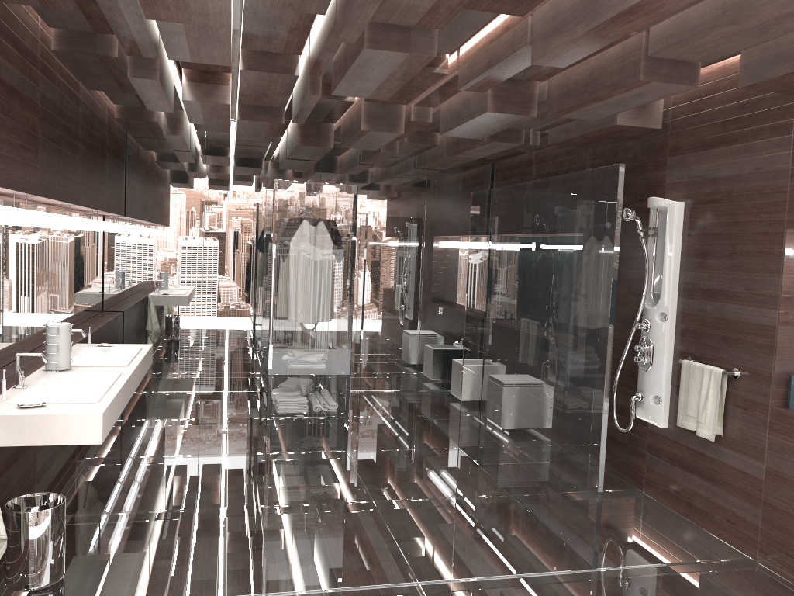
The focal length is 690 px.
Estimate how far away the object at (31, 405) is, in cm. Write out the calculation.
Opposite edges: (17, 406), (46, 404)
True span ~ 12.0 cm
Span in the image = sqrt((46 - 17)**2 + (406 - 404)**2) = 29 px
Distance from the camera = focal length * true span / span in the image = 690 * 12.0 / 29 = 285.5 cm
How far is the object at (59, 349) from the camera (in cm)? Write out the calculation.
Opposite edges: (58, 322), (57, 371)
True span ~ 26.1 cm
Span in the image = sqrt((58 - 57)**2 + (371 - 322)**2) = 49 px
Distance from the camera = focal length * true span / span in the image = 690 * 26.1 / 49 = 367.5 cm
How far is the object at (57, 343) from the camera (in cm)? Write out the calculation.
Opposite edges: (58, 322), (57, 370)
True span ~ 25.9 cm
Span in the image = sqrt((58 - 57)**2 + (370 - 322)**2) = 48 px
Distance from the camera = focal length * true span / span in the image = 690 * 25.9 / 48 = 372.3 cm
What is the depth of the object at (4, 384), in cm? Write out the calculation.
Opposite edges: (4, 368), (4, 400)
True span ~ 13.9 cm
Span in the image = 400 - 368 = 32 px
Distance from the camera = focal length * true span / span in the image = 690 * 13.9 / 32 = 299.7 cm
